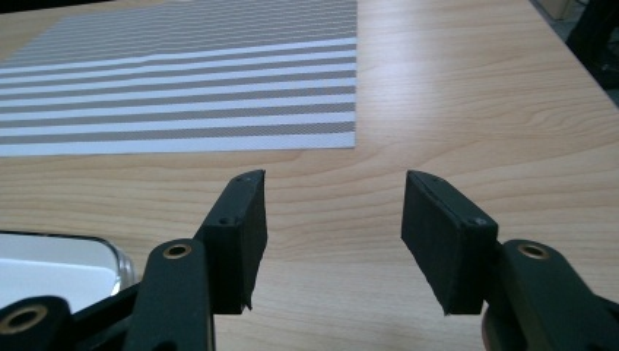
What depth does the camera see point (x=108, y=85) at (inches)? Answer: I'd estimate 12.7 in.
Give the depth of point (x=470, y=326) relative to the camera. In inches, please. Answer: Roughly 5.4 in.
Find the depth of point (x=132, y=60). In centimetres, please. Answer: Around 35.0 cm.
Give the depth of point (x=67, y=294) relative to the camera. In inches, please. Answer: 6.5 in or so.
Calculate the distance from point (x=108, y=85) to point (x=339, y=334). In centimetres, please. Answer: Around 32.7 cm, point to point.
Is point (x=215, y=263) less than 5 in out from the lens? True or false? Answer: True
